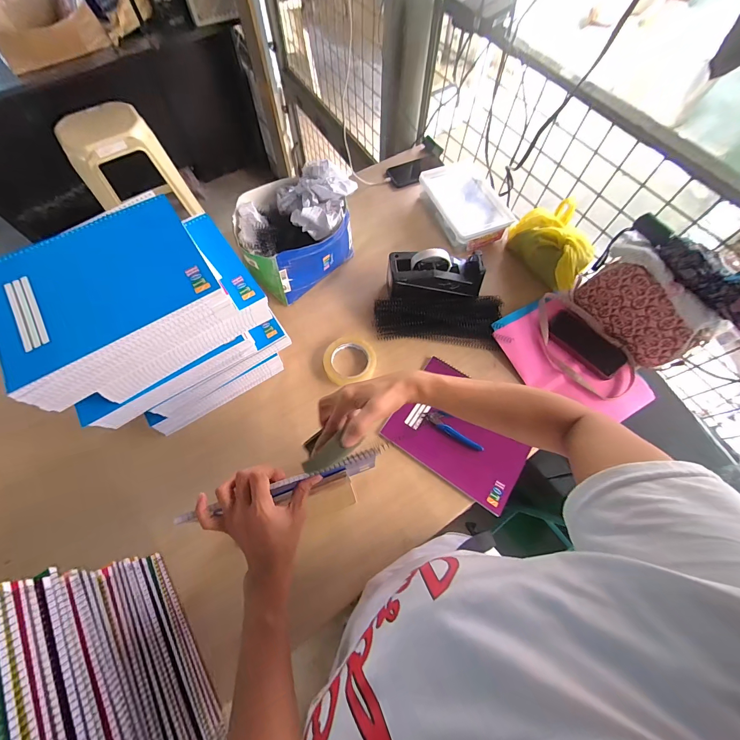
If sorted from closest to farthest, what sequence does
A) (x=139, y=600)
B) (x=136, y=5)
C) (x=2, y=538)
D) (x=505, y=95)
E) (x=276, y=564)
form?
(x=276, y=564) → (x=139, y=600) → (x=2, y=538) → (x=505, y=95) → (x=136, y=5)

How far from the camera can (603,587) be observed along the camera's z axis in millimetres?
190

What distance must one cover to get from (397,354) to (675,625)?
56.6cm

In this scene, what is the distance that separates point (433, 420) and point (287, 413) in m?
0.299

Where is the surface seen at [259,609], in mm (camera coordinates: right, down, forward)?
(-117, 255, 348)

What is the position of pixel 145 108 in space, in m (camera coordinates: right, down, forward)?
(-1.288, -1.503, 1.880)

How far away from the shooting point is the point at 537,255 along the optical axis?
2.458ft

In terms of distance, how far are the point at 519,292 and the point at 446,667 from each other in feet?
2.494

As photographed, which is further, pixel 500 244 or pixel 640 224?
pixel 500 244

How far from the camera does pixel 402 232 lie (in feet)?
2.817

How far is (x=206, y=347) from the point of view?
0.489 m

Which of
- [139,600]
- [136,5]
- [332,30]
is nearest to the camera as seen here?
[139,600]

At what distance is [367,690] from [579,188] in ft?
3.004

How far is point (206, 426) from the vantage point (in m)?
0.694

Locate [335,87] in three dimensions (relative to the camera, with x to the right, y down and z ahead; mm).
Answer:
(-134, -1094, 1267)

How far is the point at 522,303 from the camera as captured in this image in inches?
30.26

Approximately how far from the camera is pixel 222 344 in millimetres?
505

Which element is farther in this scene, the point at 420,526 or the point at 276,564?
the point at 420,526

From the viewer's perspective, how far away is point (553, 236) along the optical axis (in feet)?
2.351

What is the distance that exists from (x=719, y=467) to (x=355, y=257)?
39.64 inches

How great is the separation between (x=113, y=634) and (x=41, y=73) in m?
2.168

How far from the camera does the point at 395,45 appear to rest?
82.3 cm

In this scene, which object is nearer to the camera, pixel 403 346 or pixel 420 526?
pixel 420 526
